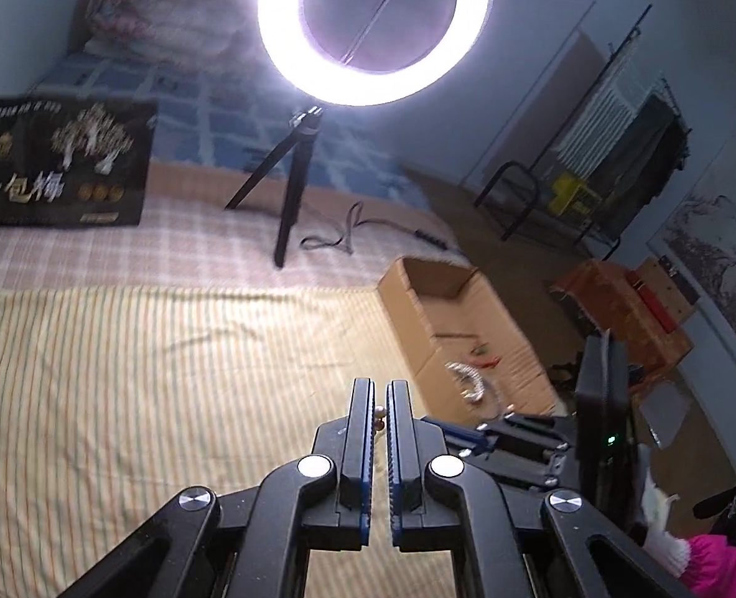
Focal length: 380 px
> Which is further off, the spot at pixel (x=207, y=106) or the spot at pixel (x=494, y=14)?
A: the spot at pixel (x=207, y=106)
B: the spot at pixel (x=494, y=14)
B
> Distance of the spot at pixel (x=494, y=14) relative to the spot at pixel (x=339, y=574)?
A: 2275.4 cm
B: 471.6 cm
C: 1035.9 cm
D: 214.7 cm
D
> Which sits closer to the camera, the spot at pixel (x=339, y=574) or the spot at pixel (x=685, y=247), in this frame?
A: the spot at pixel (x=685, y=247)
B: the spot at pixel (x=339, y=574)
B
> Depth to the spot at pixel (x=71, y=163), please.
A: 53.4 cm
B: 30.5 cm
B
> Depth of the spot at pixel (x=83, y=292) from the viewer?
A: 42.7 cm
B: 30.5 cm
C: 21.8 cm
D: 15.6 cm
B
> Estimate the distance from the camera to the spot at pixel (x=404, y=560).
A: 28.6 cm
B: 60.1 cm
A
